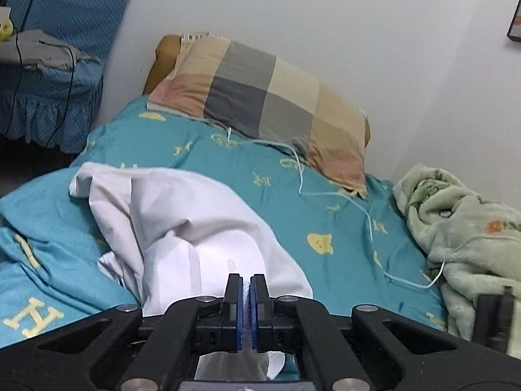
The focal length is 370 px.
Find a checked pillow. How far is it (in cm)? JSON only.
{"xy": [268, 100], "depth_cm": 108.5}
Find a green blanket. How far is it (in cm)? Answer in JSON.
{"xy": [510, 270], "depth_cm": 50.3}
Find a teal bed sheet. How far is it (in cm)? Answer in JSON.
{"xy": [321, 217], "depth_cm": 75.9}
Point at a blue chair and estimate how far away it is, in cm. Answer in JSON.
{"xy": [64, 3], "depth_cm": 104.4}
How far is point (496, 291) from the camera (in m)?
0.483
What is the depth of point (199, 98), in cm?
101.7
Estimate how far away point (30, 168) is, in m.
1.117
